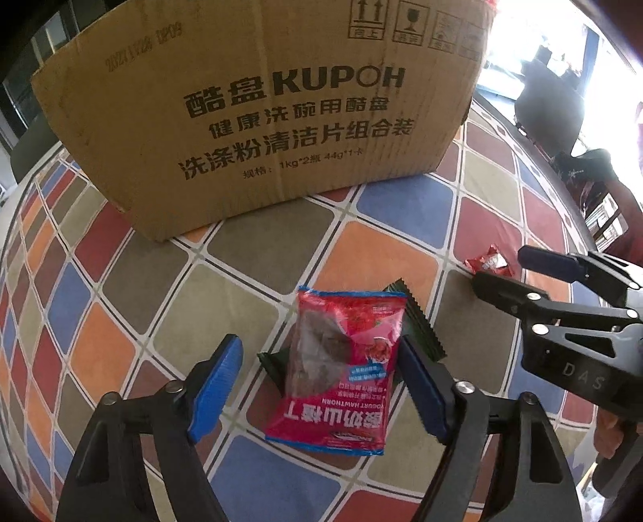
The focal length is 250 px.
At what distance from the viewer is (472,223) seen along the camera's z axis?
0.162 m

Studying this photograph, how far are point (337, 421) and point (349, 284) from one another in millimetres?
77

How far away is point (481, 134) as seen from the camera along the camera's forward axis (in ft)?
0.699

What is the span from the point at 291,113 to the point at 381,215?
0.092 m

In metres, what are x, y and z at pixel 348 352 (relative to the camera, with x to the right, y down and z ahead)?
(0.013, 0.035, 0.104)

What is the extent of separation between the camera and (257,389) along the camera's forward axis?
12.0 cm

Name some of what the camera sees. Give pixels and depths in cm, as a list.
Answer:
- checked tablecloth (402, 248): 15.2 cm
- dark green sachet (422, 325): 12.4 cm
- pink hawthorn pack (341, 370): 10.1 cm

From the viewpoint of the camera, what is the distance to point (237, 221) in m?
0.159

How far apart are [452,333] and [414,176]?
0.123m

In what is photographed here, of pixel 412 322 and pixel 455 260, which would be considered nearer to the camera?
pixel 412 322

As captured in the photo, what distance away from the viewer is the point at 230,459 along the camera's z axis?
0.103m

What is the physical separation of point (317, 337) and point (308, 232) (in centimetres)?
7.3

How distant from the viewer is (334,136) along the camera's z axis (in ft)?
0.384

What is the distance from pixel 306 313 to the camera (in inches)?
4.47

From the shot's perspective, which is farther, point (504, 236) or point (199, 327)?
point (504, 236)

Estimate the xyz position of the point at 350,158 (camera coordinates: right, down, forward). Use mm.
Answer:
(19, -69, 137)

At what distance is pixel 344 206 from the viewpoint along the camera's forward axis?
164 millimetres

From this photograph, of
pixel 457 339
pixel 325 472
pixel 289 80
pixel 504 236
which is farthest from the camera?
pixel 504 236
